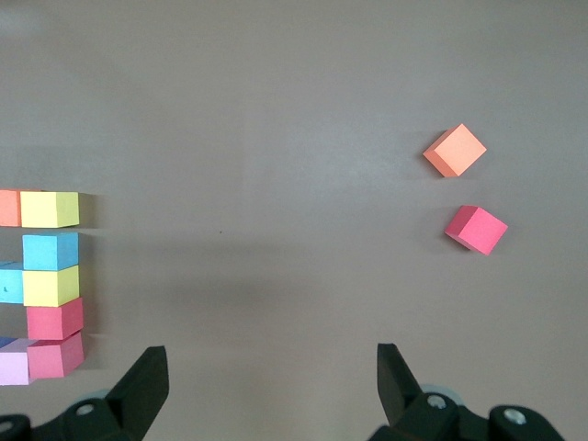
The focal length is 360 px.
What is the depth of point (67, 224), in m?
0.625
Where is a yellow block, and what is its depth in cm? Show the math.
Pixel: (48, 288)
Endpoints: (50, 271), (52, 306)
Span in pixels = √((52 − 50)² + (306 − 271)²) = 35 px
Physical span ≈ 6.1 cm
Distance from the camera = focal length × physical span ÷ span in pixels = 360 × 6.1 ÷ 35 = 62.7 cm
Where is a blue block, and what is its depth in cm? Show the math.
Pixel: (48, 252)
Endpoints: (50, 232), (50, 270)
Span in pixels = 270 − 232 = 38 px
Physical span ≈ 6.5 cm
Distance from the camera = focal length × physical span ÷ span in pixels = 360 × 6.5 ÷ 38 = 61.6 cm
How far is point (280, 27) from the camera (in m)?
0.623
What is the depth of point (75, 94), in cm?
63.8
